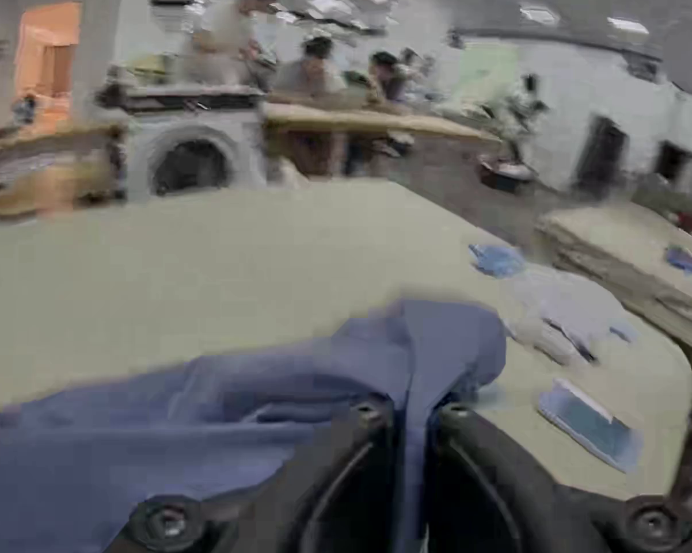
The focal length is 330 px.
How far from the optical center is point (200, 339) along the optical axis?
16.50 inches

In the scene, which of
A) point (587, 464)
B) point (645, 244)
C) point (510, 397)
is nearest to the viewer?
point (587, 464)

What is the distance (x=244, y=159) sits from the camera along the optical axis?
1.368 meters

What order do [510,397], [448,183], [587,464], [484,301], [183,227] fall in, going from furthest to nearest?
[448,183]
[183,227]
[484,301]
[510,397]
[587,464]

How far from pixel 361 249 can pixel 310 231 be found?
0.134 metres

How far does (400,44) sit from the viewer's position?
545.3cm

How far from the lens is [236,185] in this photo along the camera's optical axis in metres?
1.419

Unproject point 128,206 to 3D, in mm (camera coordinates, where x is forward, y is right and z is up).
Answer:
(775, -607, 171)

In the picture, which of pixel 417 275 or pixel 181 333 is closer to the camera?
pixel 181 333

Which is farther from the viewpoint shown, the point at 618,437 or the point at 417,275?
the point at 417,275

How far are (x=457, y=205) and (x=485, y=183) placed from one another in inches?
44.32

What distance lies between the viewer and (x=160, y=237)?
0.644m

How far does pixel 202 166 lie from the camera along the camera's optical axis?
1.305 meters

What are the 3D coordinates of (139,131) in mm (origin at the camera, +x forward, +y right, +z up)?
(1060, -837, 532)

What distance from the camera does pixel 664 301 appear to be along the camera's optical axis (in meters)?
0.934

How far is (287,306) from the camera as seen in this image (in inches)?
19.79

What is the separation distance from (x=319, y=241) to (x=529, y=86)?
3.957 metres

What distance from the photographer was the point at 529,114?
10.303 feet

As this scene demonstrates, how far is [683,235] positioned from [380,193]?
8.485 feet

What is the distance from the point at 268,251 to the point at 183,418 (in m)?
0.393

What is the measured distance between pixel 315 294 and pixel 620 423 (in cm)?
50.2

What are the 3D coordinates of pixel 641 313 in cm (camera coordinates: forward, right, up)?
(102.9, 127.0, -20.3)

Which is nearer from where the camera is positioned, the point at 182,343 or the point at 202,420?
the point at 202,420
